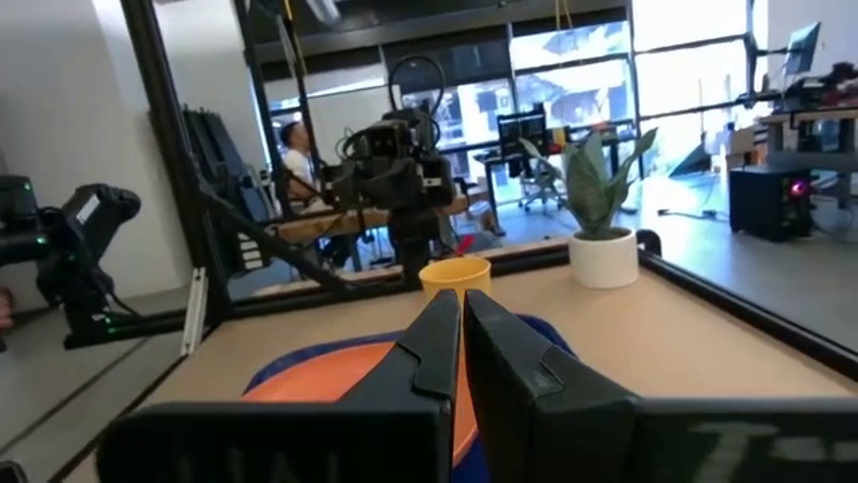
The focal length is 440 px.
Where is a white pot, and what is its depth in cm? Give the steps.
Pixel: (603, 259)
Edge pixels: (570, 258), (637, 258)
Size in the image = 637 - 570 = 67 px
Actual size ~ 9.7 cm
Depth = focal length * actual size / size in the image = 440 * 9.7 / 67 = 63.7 cm
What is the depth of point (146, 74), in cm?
65.8
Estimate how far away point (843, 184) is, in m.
3.230
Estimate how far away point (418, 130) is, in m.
0.604
